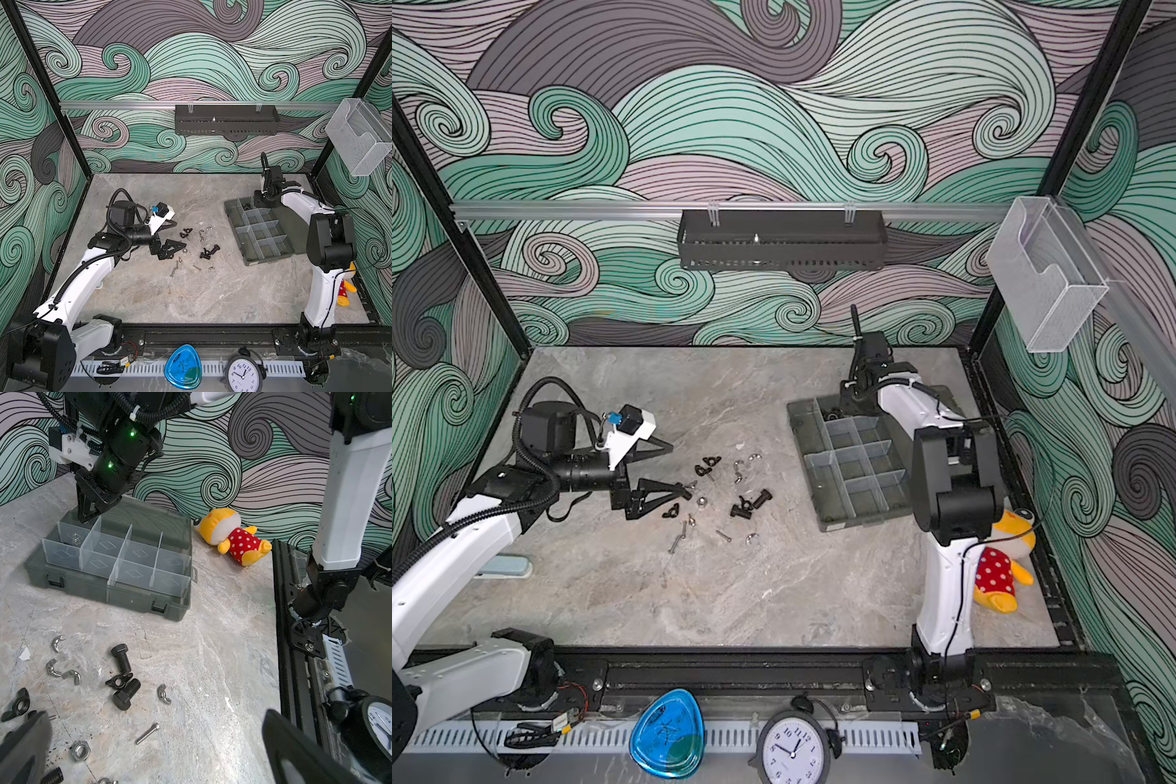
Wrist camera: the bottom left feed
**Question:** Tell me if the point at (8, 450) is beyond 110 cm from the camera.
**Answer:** no

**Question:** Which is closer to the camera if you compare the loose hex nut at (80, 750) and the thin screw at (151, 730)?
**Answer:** loose hex nut

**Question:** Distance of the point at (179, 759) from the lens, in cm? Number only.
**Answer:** 27.8

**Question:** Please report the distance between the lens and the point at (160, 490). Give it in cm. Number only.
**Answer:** 74.2

